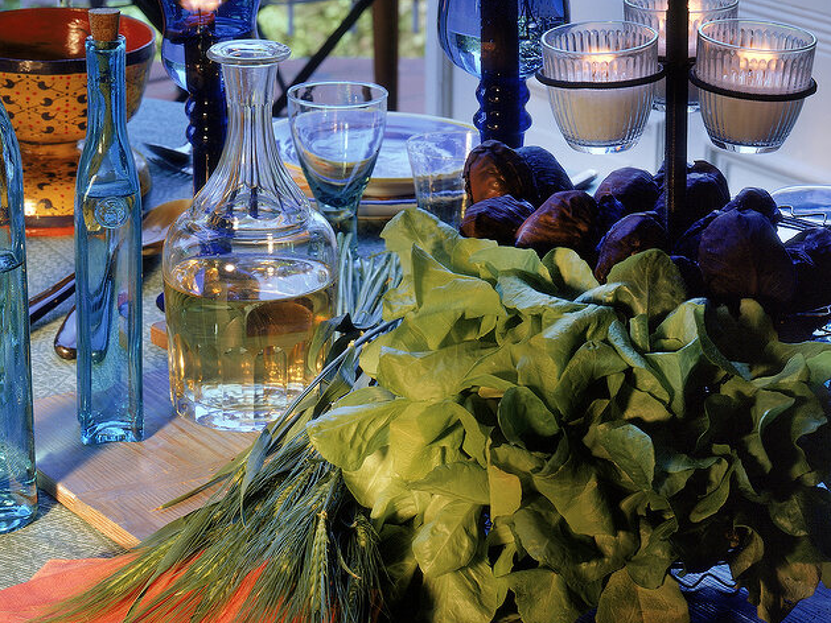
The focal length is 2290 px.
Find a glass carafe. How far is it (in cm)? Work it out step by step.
Position in the image: (246, 268)
Edge pixels: (241, 430), (255, 38)
Apparent span = √((255 - 241)² + (430 - 38)²) = 392 px
Real span ≈ 24.7 cm
Distance from the camera = focal length · real span / apparent span = 2290 · 24.7 / 392 = 144.3 cm
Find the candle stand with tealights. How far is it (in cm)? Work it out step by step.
Position in the image: (724, 82)
Edge pixels: (538, 71), (814, 82)
Apparent span = √((814 - 538)² + (82 - 71)²) = 276 px
Real span ≈ 17.7 cm
Distance from the camera = focal length · real span / apparent span = 2290 · 17.7 / 276 = 146.9 cm
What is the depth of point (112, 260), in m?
1.419
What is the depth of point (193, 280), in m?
1.432
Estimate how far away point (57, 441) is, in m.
1.453
